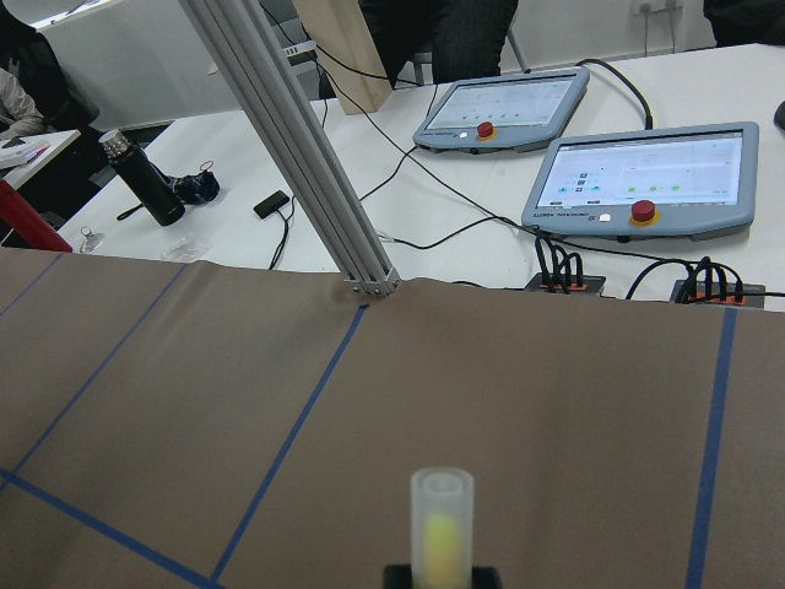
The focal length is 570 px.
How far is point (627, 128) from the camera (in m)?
0.946
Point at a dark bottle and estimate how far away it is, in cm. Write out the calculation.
Position in the image: (129, 160)
Edge pixels: (129, 186), (154, 166)
Apparent size = √((154 − 129)² + (186 − 166)²) = 32 px
True size ≈ 6.9 cm
Depth = focal length × true size / apparent size = 570 × 6.9 / 32 = 122.9 cm
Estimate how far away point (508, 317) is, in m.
0.629
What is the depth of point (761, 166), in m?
0.783
